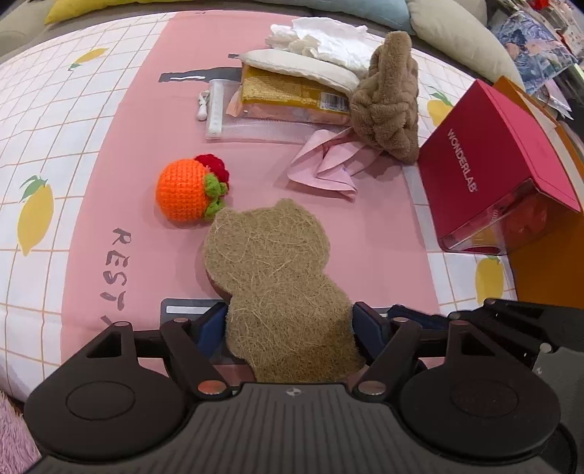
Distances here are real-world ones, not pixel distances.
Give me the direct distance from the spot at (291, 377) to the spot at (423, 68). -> Approximately 51.8cm
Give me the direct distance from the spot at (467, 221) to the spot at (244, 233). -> Approximately 17.6cm
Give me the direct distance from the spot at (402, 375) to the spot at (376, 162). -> Approximately 22.0cm
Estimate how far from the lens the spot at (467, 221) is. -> Approximately 19.1cm
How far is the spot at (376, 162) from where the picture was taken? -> Approximately 24.6cm
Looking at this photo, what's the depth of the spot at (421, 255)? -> Approximately 21.8cm
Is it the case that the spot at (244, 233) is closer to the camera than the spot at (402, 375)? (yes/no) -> No
